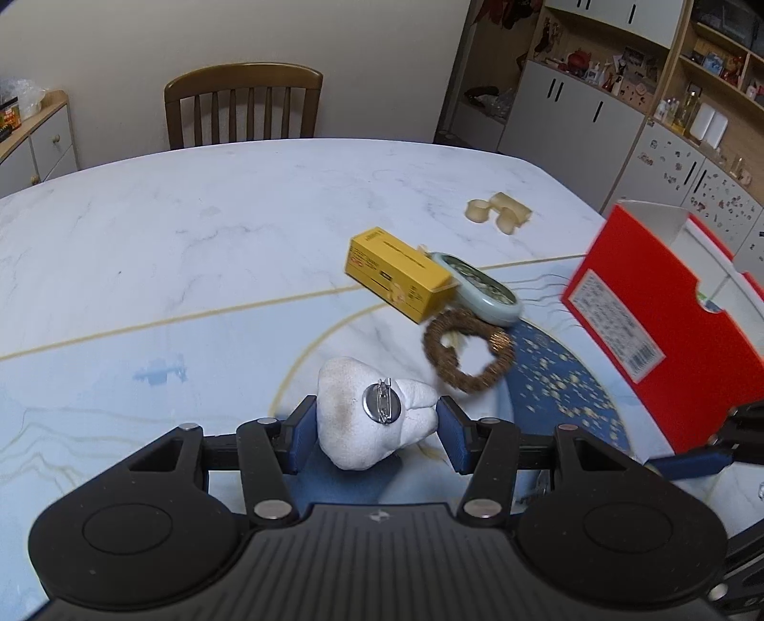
<question>Is the breadth of the yellow box at (409, 281) smaller than 1.9 cm? Answer yes or no.</question>
<answer>No.</answer>
<question>Roughly how long would you say the yellow box at (409, 281) is? Reply in plain English.</question>
<answer>The span of the yellow box at (409, 281) along its longest direction is 8 cm.</answer>
<question>Let me know the depth of the yellow box at (409, 281). Reply in plain English.</question>
<answer>The distance from the camera to the yellow box at (409, 281) is 24 cm.</answer>
